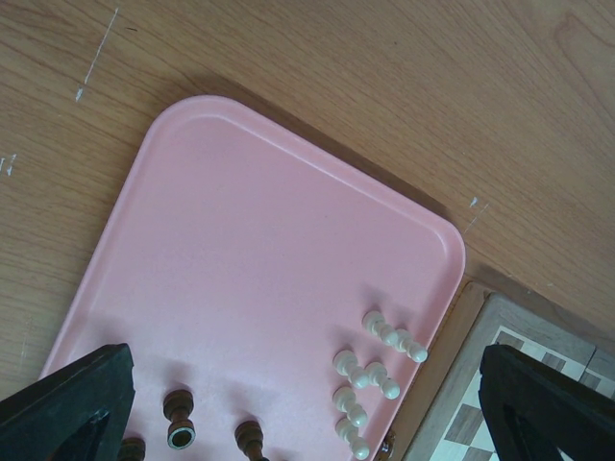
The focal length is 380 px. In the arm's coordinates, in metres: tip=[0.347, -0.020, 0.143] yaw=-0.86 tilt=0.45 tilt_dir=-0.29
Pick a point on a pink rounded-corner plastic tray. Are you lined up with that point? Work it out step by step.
Pink rounded-corner plastic tray: pixel (248, 249)
Where the gripper would land: (222, 253)
Error right in the picture: about 0.014 m
Error up in the picture: about 0.001 m
Picture right, in the arm's axes = (cos(yaw), sin(yaw)) = (cos(-0.86), sin(-0.86)) = (0.652, -0.758)
Picture up, in the arm's axes = (-sin(yaw), cos(yaw)) = (0.758, 0.652)
Move = error right * picture right + error up * picture up = 0.014 * (0.652, -0.758) + 0.001 * (0.758, 0.652) = (0.010, -0.010) m
New position = tip + move = (0.347, -0.020) + (0.010, -0.010) = (0.357, -0.030) m
Distance to move = sqrt(0.010^2 + (-0.010)^2) = 0.014 m
Lined up (within 0.02 m)? 0.014 < 0.02, so yes
